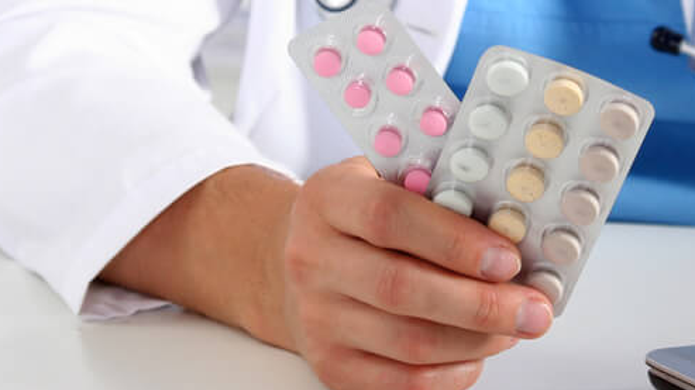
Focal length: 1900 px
The blister pack near [540, 159] appears at a camera distance of 78.1 cm.
